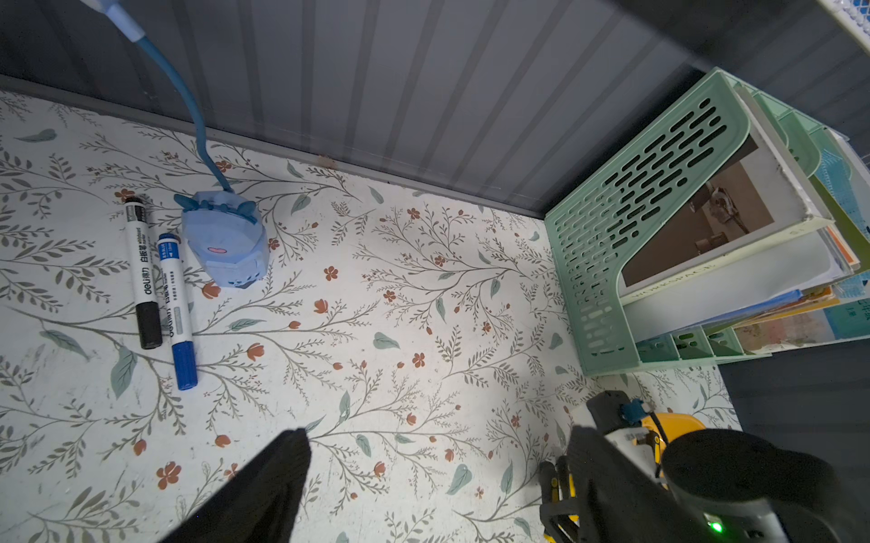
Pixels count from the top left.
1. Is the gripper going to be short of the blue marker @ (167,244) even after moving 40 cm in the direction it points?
no
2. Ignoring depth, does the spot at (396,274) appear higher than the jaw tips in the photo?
yes
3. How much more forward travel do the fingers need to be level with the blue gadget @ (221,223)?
about 16.9 cm
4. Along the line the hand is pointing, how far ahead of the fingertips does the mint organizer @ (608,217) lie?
about 34.2 cm
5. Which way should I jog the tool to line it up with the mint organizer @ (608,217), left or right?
right
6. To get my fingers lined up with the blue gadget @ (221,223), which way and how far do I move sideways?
left: 16.8 cm
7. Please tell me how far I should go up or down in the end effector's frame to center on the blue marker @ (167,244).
down: 2.1 cm
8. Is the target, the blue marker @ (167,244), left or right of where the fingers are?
left
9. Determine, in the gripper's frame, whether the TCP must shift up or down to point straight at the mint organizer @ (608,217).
down
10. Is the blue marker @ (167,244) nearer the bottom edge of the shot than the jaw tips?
no
